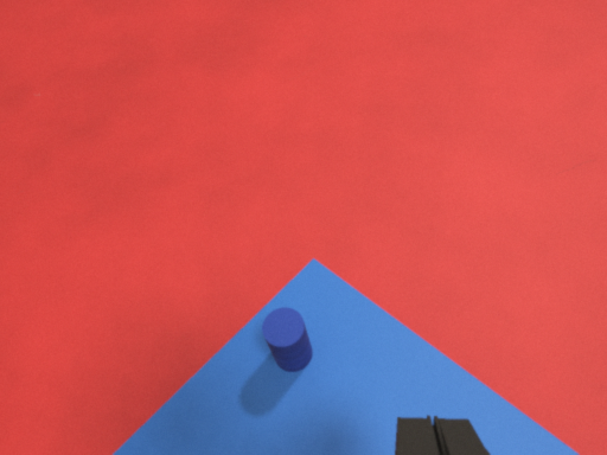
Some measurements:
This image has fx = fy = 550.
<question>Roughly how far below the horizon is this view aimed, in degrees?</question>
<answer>roughly 54°</answer>
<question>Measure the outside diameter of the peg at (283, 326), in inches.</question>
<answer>roughly 0.5 inches</answer>
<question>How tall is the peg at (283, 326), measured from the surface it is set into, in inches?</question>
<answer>roughly 0.9 inches</answer>
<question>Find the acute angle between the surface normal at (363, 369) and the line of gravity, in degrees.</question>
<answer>roughly 0°</answer>
